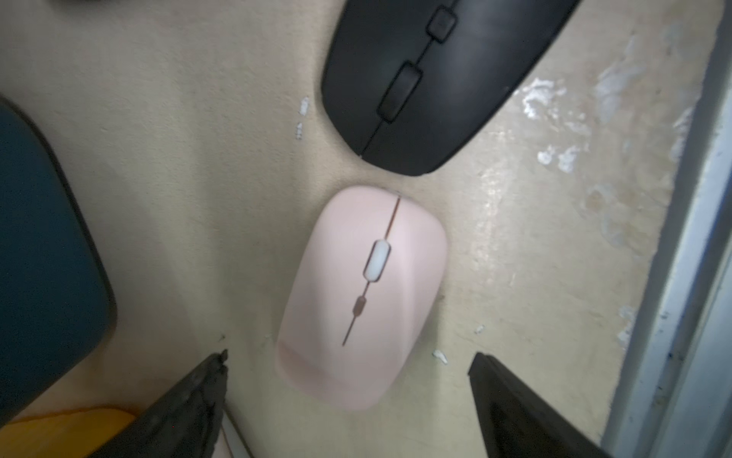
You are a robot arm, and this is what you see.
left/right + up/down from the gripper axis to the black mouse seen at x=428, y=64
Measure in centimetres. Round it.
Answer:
2 centimetres to the right, 9 centimetres up
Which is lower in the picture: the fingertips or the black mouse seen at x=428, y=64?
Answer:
the fingertips
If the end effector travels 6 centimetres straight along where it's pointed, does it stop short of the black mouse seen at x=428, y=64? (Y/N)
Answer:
N
